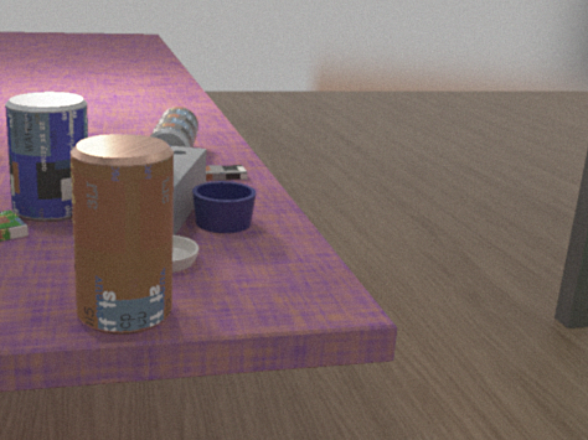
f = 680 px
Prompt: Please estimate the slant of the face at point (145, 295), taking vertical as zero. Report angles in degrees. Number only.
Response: 0

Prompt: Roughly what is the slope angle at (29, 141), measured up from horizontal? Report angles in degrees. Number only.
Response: 90

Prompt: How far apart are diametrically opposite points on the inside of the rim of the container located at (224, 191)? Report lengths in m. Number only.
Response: 0.052

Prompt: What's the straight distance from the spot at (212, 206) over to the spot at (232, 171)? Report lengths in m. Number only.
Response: 0.168

